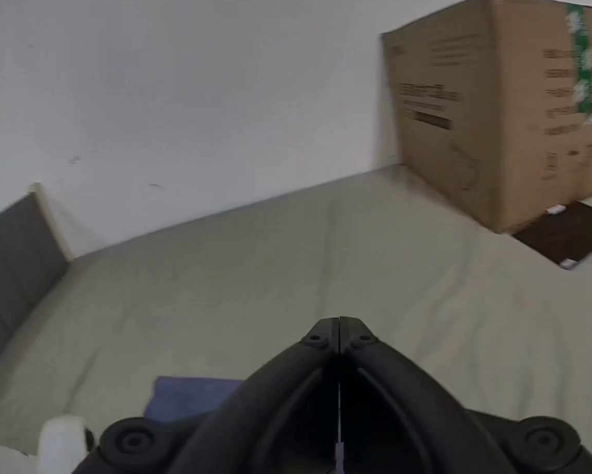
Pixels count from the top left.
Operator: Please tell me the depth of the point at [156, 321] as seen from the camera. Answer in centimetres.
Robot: around 59.6 cm
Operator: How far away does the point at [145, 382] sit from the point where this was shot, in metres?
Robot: around 0.449 m
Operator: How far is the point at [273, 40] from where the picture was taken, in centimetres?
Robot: around 82.3 cm
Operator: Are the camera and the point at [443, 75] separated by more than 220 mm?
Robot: yes
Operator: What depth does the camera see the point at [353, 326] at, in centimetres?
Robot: around 10.2 cm
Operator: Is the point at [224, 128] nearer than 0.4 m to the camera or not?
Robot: no
